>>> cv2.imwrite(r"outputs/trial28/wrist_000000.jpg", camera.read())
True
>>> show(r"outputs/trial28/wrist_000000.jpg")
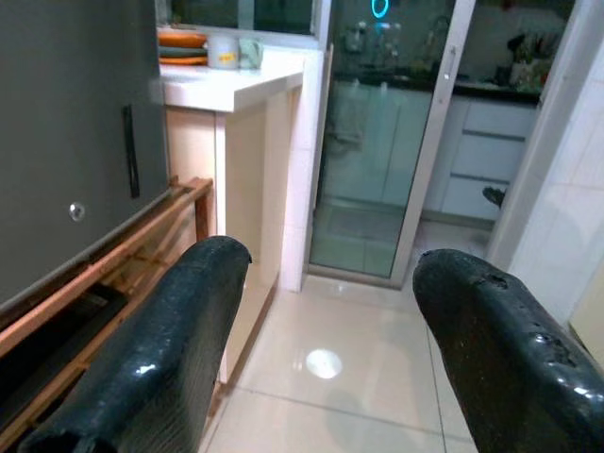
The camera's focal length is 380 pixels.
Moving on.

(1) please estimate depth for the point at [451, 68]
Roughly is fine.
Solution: 109 centimetres, roughly.
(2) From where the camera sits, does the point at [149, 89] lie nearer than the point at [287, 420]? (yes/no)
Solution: yes
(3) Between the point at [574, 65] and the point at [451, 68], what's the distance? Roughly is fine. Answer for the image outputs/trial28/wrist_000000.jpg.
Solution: approx 30 centimetres
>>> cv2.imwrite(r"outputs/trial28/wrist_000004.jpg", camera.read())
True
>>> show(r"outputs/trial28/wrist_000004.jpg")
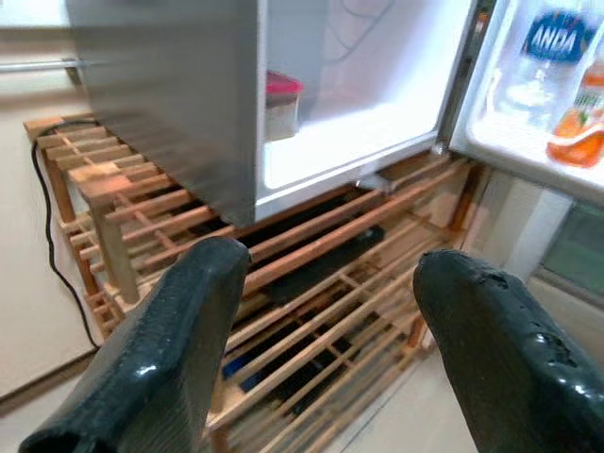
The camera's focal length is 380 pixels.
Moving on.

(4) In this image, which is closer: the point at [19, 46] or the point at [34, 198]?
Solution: The point at [19, 46] sits closer.
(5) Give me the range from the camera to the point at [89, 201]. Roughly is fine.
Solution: That's 38 centimetres.
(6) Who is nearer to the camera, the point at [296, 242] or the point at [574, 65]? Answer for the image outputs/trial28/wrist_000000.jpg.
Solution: Going with the point at [574, 65].
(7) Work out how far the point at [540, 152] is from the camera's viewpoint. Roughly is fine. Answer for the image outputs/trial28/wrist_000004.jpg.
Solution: Roughly 49 centimetres.
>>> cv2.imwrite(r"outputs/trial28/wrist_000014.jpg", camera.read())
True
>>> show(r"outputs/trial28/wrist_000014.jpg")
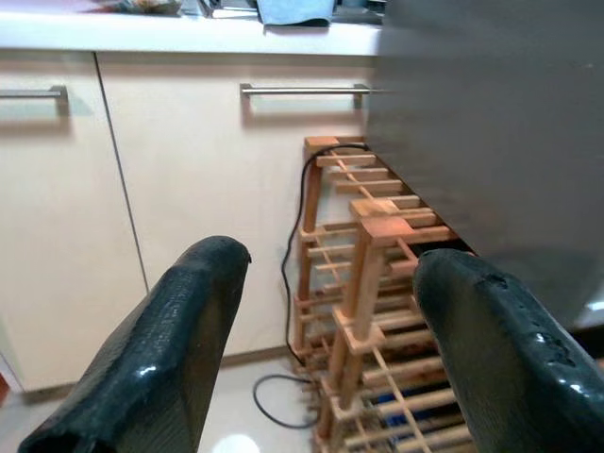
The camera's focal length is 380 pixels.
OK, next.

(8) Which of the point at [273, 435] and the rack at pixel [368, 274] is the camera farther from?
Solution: It's the point at [273, 435].
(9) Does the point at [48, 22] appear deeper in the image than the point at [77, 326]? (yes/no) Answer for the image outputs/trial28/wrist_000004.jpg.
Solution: no
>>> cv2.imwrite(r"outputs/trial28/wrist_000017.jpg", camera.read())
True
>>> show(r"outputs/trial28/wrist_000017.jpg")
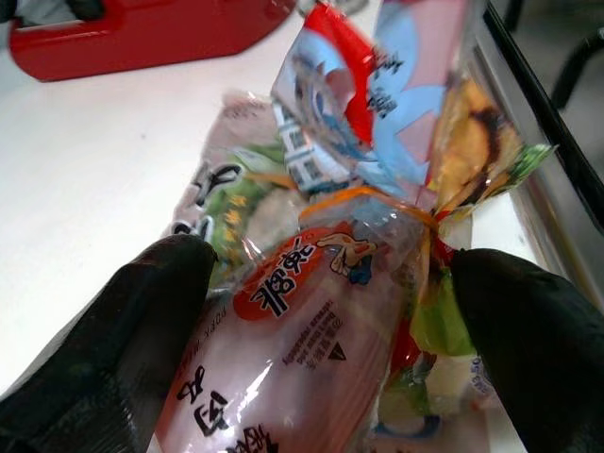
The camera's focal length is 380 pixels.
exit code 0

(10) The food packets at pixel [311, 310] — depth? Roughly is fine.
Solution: The food packets at pixel [311, 310] sits about 9 centimetres away.
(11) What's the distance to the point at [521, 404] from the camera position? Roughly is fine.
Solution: Around 7 centimetres.
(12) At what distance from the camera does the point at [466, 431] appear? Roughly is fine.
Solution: The depth is 11 centimetres.
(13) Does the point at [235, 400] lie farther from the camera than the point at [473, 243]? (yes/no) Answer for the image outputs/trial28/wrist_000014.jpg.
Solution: yes
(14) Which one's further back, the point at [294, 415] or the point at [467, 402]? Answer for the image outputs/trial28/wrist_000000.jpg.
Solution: The point at [294, 415], I'd say.
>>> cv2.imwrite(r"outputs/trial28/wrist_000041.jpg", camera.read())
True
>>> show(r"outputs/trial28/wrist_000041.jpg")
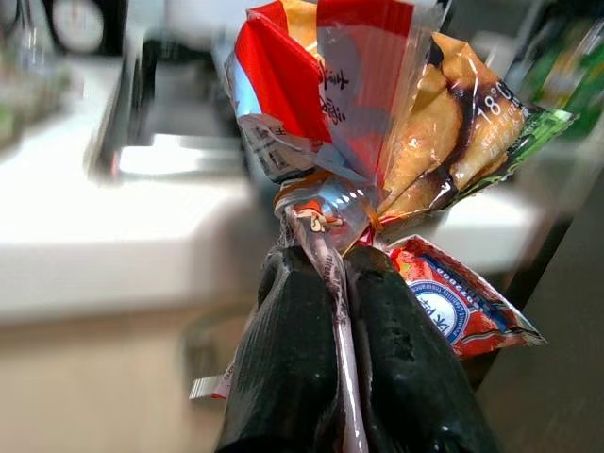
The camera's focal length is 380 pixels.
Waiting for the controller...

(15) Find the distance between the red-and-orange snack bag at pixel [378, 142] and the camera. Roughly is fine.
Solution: Its depth is about 9 centimetres.
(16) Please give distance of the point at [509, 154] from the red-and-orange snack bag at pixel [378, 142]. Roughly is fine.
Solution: Best guess: 5 centimetres.
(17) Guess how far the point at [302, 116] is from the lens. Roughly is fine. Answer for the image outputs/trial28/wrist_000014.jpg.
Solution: The depth is 60 centimetres.
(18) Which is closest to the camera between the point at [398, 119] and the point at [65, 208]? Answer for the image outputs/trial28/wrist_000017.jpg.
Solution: That's the point at [398, 119].
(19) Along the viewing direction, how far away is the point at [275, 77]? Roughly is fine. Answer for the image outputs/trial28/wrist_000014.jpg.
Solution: That's 56 centimetres.
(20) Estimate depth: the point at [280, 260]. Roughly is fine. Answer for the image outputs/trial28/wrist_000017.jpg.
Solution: Approximately 10 centimetres.
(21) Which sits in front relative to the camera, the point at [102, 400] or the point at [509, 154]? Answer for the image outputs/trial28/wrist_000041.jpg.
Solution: I'd say the point at [509, 154].
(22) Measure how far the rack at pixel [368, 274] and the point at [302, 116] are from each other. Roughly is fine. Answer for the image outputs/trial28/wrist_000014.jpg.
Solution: It comes to 28 centimetres.
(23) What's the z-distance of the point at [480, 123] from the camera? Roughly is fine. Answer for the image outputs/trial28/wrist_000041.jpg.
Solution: Close to 11 centimetres.
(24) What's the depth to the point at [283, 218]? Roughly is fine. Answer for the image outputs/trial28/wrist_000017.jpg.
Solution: 14 centimetres or so.
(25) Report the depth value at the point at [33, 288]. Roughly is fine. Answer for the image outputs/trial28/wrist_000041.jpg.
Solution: Estimated at 15 centimetres.
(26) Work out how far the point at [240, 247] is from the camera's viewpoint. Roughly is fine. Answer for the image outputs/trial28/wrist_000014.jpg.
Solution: I'd estimate 10 centimetres.
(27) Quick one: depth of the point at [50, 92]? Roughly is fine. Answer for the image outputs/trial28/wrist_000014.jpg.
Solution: About 49 centimetres.
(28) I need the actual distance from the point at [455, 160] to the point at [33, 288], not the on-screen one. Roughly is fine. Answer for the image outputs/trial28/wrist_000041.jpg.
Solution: Roughly 16 centimetres in a straight line.
